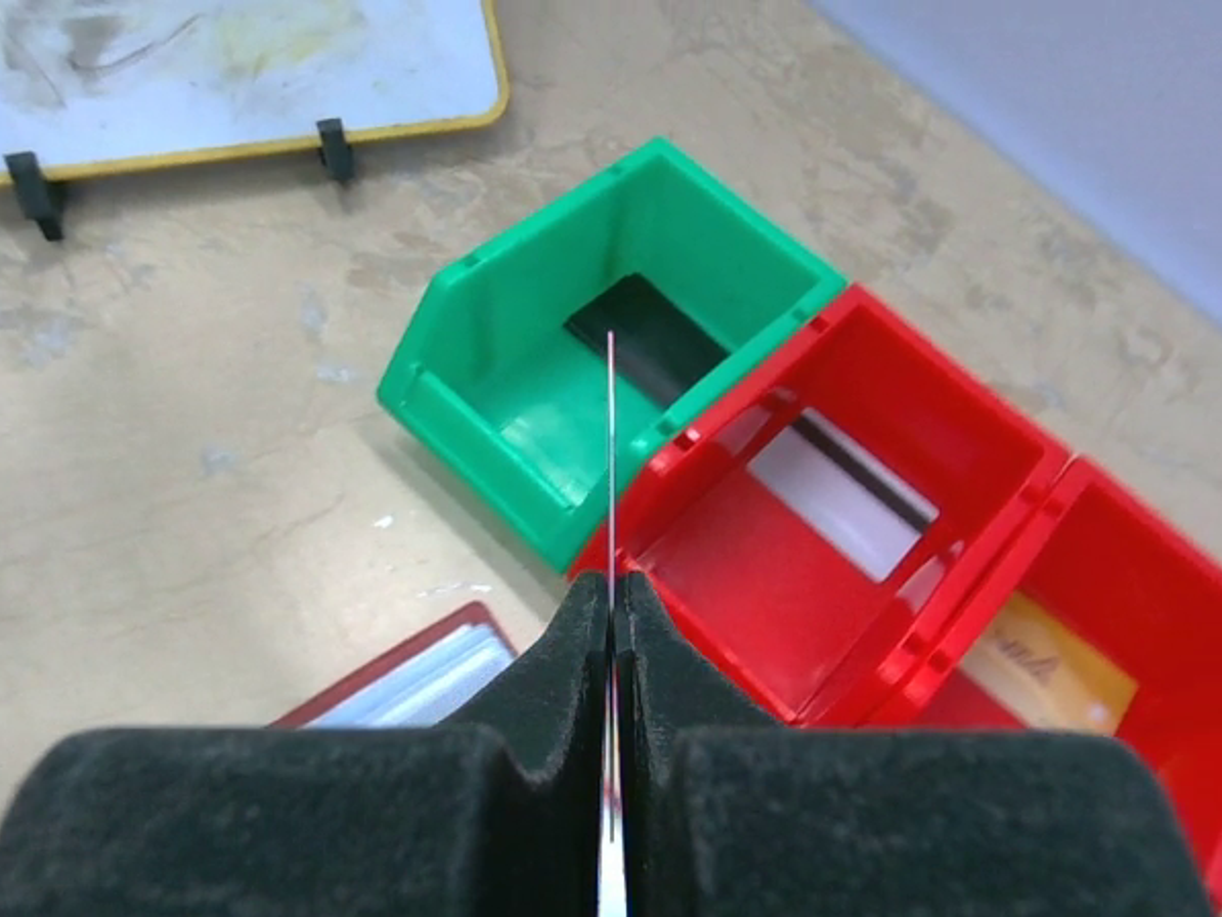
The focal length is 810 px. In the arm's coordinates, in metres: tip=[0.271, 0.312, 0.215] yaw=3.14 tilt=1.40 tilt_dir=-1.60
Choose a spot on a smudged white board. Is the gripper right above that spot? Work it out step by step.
Smudged white board: at (105, 86)
Going straight down, the gripper lands at: (548, 782)
Offset right in the image ≈ -0.238 m
Offset up in the image ≈ 0.320 m
Image right, in the arm's axes = (cos(yaw), sin(yaw)) = (cos(3.14), sin(3.14)) = (-1.000, 0.002)
Image up, in the arm's axes = (-sin(yaw), cos(yaw)) = (-0.002, -1.000)
Move = offset right * image right + offset up * image up = -0.238 * (-1.000, 0.002) + 0.320 * (-0.002, -1.000) = (0.237, -0.320) m
Goal = tip + move = (0.271, 0.312) + (0.237, -0.320) = (0.508, -0.008) m
Length of the move = sqrt(0.237^2 + (-0.320)^2) = 0.398 m
Lined up (within 0.02 m)? 0.398 >= 0.02, so no
